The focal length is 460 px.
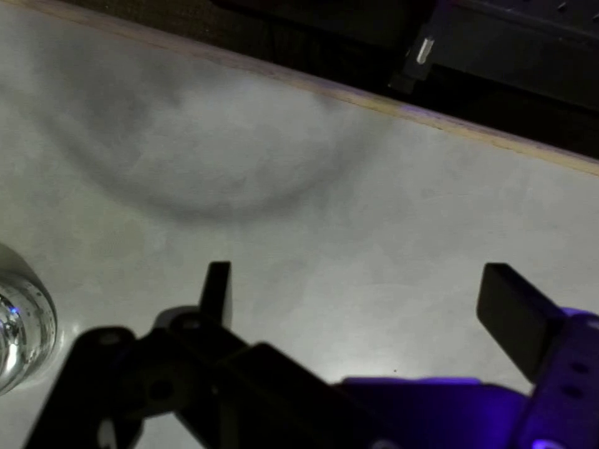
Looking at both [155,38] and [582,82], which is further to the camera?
[582,82]

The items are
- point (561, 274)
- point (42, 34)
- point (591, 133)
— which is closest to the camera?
point (42, 34)

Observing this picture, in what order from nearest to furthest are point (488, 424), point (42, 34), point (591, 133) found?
point (488, 424)
point (42, 34)
point (591, 133)

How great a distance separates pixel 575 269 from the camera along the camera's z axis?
12.64 inches

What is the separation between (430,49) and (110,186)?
0.23 meters

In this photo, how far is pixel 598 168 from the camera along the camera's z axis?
31.2cm

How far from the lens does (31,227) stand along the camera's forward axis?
0.30 m

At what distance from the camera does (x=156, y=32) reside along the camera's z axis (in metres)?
0.30

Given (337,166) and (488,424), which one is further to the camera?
(337,166)

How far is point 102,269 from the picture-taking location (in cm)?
30.7

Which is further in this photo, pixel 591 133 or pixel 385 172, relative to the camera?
pixel 591 133

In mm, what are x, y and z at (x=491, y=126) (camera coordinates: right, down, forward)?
(139, -72, 342)

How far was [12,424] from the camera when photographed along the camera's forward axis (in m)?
0.31

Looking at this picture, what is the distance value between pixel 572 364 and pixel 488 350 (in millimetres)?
247

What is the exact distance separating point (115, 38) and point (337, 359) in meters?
0.26

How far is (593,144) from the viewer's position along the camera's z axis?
344 millimetres

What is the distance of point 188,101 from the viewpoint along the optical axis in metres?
0.30

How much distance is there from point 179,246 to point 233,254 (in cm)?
3.7

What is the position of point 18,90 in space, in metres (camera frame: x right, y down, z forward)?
(-0.188, -0.090, 0.297)

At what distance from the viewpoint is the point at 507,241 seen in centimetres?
31.8

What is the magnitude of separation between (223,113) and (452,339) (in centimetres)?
22.0

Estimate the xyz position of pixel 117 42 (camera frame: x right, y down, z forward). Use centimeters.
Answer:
(-12.0, -12.0, 29.7)

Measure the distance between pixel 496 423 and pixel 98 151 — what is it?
0.29m
